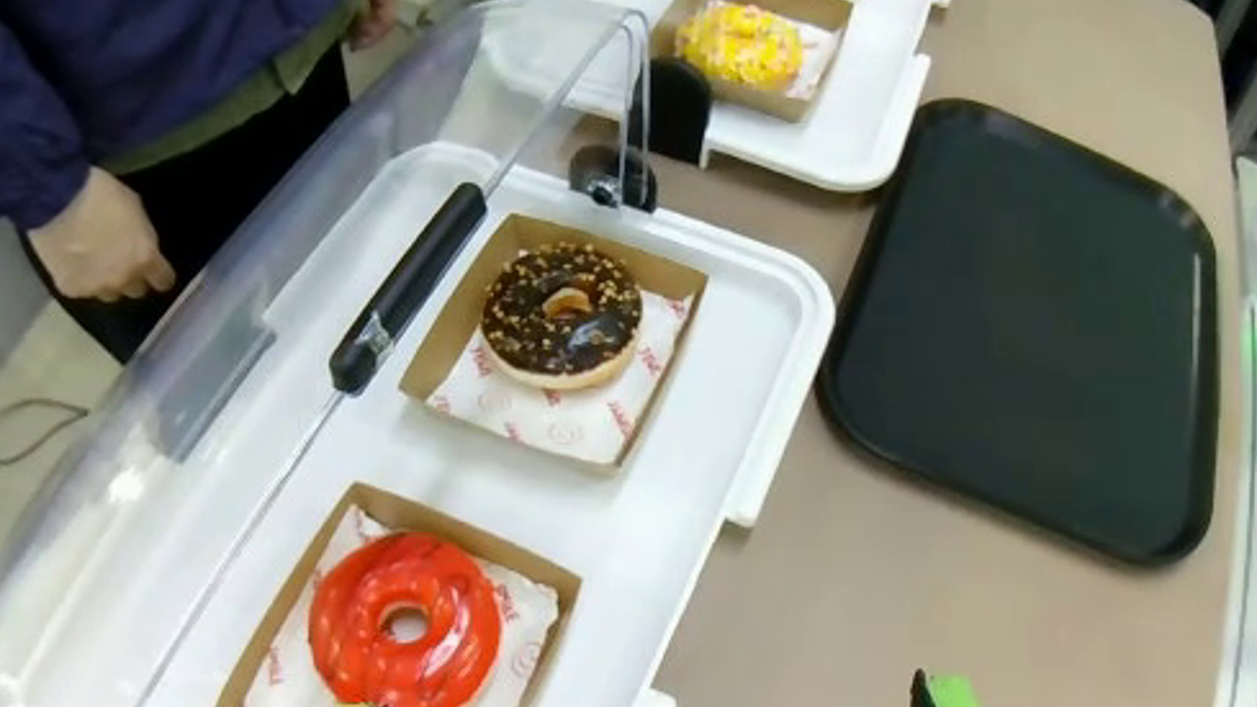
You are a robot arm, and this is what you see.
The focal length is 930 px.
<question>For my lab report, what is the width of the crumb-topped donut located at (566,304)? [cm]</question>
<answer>8.9 cm</answer>
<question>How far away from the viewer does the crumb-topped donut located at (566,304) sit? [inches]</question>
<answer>20.8 in</answer>
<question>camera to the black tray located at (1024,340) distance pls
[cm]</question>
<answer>55.2 cm</answer>
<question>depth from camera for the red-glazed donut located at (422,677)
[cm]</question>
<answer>40.8 cm</answer>
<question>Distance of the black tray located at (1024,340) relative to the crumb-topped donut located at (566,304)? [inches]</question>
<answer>11.6 in</answer>
